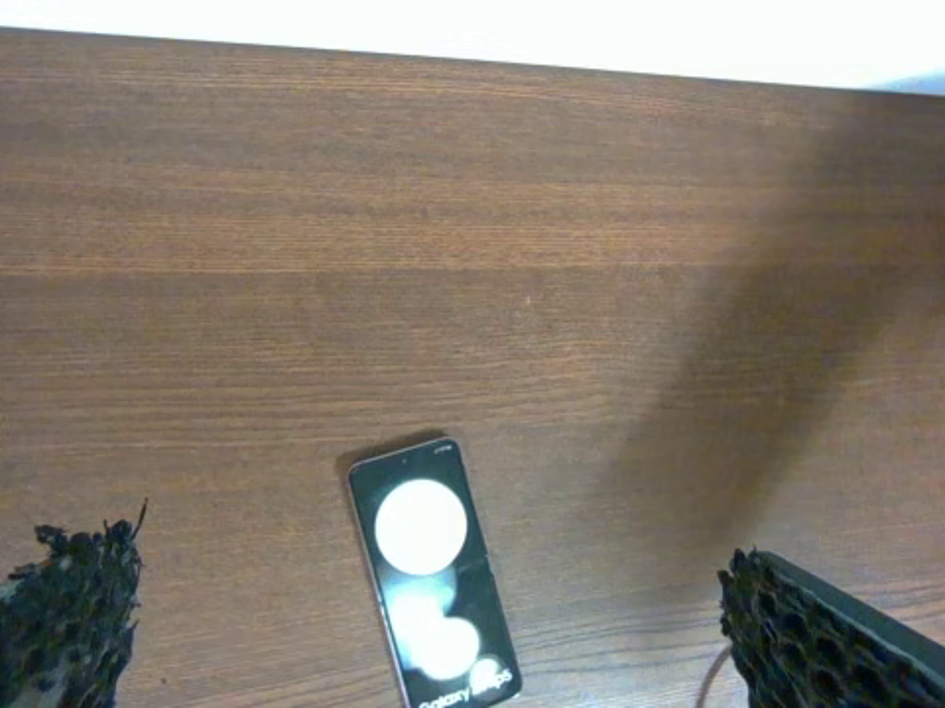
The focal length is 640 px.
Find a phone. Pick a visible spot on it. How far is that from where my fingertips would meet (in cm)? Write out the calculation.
Where the fingertips would meet: at (437, 581), depth ≈ 9.5 cm
Phone: at (428, 559), depth ≈ 38.8 cm
Ahead = object depth − fingertip depth = 38.8 − 9.5 = 29.3 cm
Right of the fingertips ≈ -0.9 cm
Down from the fingertips ≈ 9.0 cm
Straight-line distance = √(ahead² + right² + down²) = √(29.3² + (-0.9)² + 9.0²) = 30.7 cm
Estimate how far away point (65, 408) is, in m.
0.354
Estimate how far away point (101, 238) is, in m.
0.369
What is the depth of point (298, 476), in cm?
38.0
